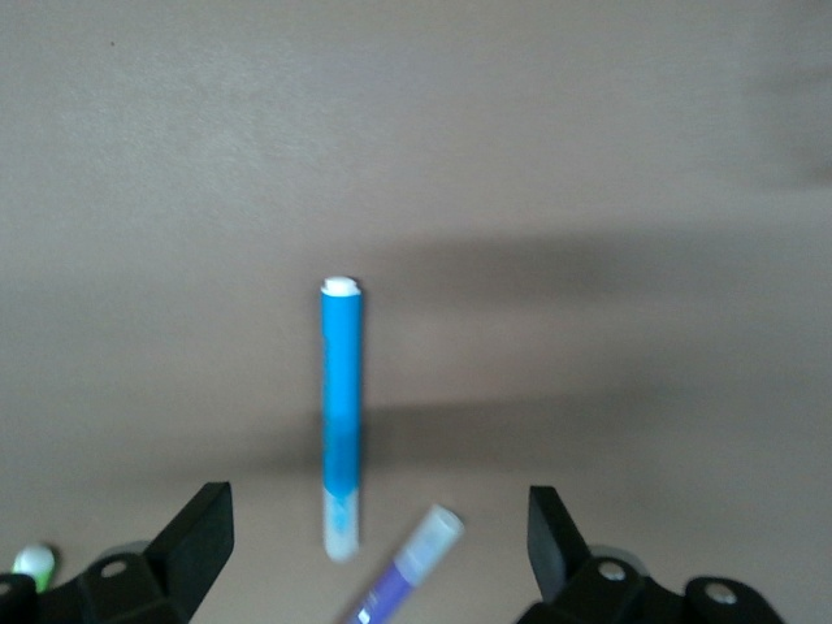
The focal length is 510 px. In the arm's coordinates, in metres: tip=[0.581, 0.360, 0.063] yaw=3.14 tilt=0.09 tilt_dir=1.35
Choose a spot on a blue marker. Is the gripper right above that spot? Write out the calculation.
Blue marker: at (341, 410)
Where the gripper would land: (396, 413)
Offset right in the image ≈ -0.024 m
Offset up in the image ≈ 0.006 m
Image right, in the arm's axes = (cos(yaw), sin(yaw)) = (cos(3.14), sin(3.14)) = (-1.000, 0.002)
Image up, in the arm's axes = (-sin(yaw), cos(yaw)) = (-0.002, -1.000)
Move = offset right * image right + offset up * image up = -0.024 * (-1.000, 0.002) + 0.006 * (-0.002, -1.000) = (0.024, -0.006) m
Target = tip + move = (0.581, 0.360) + (0.024, -0.006) = (0.605, 0.354) m
Distance to move = sqrt(0.024^2 + (-0.006)^2) = 0.025 m
Lined up (within 0.02 m)? 0.025 >= 0.02, so no
